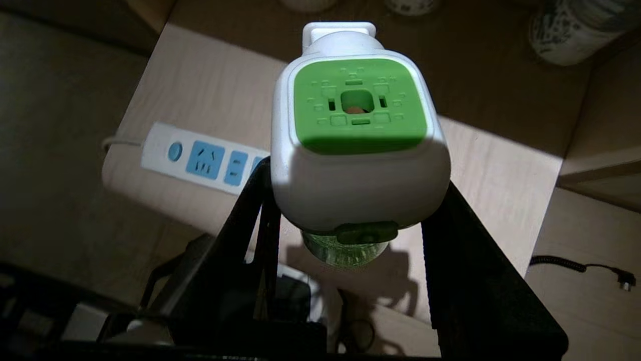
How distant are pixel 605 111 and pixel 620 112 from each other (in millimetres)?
19

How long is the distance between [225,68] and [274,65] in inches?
2.26

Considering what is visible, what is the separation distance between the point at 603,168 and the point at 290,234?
0.295 m

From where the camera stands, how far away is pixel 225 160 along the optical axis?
0.350 m

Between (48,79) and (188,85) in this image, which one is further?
(48,79)

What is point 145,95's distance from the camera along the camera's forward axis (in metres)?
0.376

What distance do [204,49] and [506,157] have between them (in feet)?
1.166

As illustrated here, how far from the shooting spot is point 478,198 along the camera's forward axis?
1.091 feet

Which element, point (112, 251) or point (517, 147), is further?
point (112, 251)

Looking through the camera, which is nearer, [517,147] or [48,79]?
[517,147]

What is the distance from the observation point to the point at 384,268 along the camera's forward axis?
31.9 centimetres

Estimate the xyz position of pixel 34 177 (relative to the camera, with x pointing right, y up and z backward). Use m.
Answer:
(-1.062, 0.016, -1.192)

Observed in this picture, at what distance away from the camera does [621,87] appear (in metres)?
0.297

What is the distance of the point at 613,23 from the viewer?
0.266 metres

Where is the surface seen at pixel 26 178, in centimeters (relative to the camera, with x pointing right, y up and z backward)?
(-109.6, 1.2, -119.6)

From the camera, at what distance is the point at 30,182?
3.911ft

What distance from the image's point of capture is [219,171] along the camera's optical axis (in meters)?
0.348
